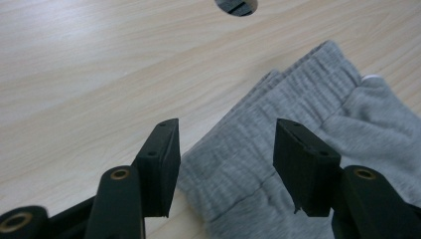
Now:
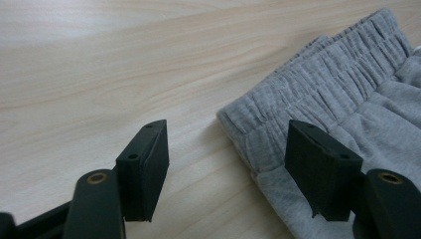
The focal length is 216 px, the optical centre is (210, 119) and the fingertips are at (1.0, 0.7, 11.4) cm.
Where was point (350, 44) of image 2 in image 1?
[296, 82]
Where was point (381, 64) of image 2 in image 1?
[327, 98]
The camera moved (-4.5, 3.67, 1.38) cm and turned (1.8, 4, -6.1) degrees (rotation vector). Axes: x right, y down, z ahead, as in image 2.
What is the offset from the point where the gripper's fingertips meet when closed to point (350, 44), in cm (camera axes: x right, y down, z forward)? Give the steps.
Match in image 1: (296, 82)
Lens distortion: small
Corrected for the turn = (296, 82) rotated by (-1.8, -4, 6.1) degrees = (282, 98)
Disparity in x = 282 - 350 = -68 px
Pixels from centre = 282 - 210 = 72 px
Depth = (focal length · move right - pixels from centre · move ahead) / disparity = (216 · (-4.5) - 72 · 1.38) / (-68) = (-972 - 99.36) / (-68) = -1071.36 / (-68) = 15.8 cm
Right of the camera = (x - centre x) · depth / focal length = (350 - 210) · 15.8 / 216 = 10.2 cm
Down from the camera = (y - centre y) · depth / focal length = (44 - 119) · 15.8 / 216 = -5.5 cm
Offset = (right, down, depth) - fingertips = (10.2, -5.5, 15.8) - (1.0, 0.7, 11.4) = (9.2, -6.2, 4.4) cm
Between the fingers? no
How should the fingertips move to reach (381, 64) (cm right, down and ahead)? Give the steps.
Match in image 1: (327, 98)
Lens distortion: small
Corrected for the turn = (327, 98) rotated by (-1.8, -4, 6.1) degrees = (309, 117)
Disparity in x = 309 - 381 = -72 px
Pixels from centre = 309 - 210 = 99 px
Depth = (focal length · move right - pixels from centre · move ahead) / disparity = (216 · (-4.5) - 99 · 1.38) / (-72) = (-972 - 136.62) / (-72) = -1108.62 / (-72) = 15.4 cm
Right of the camera = (x - centre x) · depth / focal length = (381 - 210) · 15.4 / 216 = 12.2 cm
Down from the camera = (y - centre y) · depth / focal length = (64 - 119) · 15.4 / 216 = -3.9 cm
Offset = (right, down, depth) - fingertips = (12.2, -3.9, 15.4) - (1.0, 0.7, 11.4) = (11.2, -4.6, 4.0) cm
Between the fingers? no
